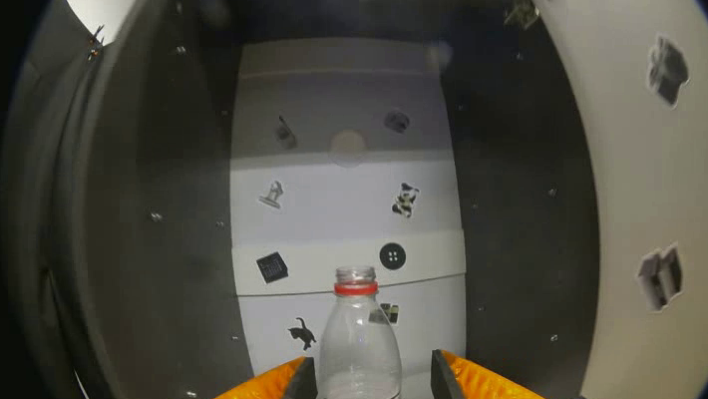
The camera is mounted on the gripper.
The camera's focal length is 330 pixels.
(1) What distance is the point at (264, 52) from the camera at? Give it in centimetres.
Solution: 47.7 centimetres
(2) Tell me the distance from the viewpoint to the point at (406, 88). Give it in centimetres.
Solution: 49.5 centimetres
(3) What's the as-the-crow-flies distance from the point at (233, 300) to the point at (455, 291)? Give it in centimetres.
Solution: 31.5 centimetres
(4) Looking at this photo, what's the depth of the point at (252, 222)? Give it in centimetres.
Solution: 42.2 centimetres
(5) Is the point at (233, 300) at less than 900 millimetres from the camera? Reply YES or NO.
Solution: YES
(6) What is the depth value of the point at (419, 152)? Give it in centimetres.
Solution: 47.8 centimetres
